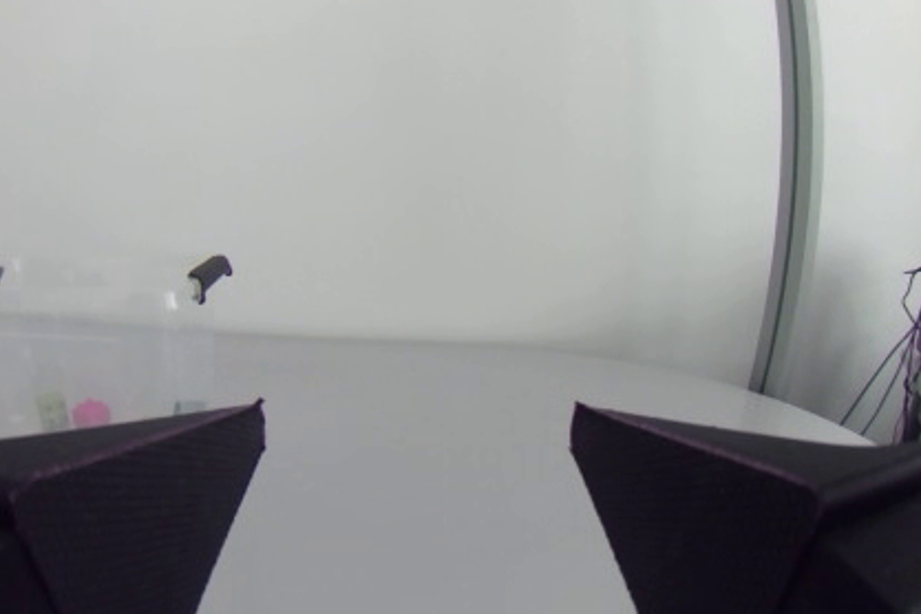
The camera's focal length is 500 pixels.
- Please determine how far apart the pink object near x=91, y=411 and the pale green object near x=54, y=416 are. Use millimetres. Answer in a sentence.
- A string stretched from the pink object near x=91, y=411 to the pale green object near x=54, y=416 would measure 44mm.
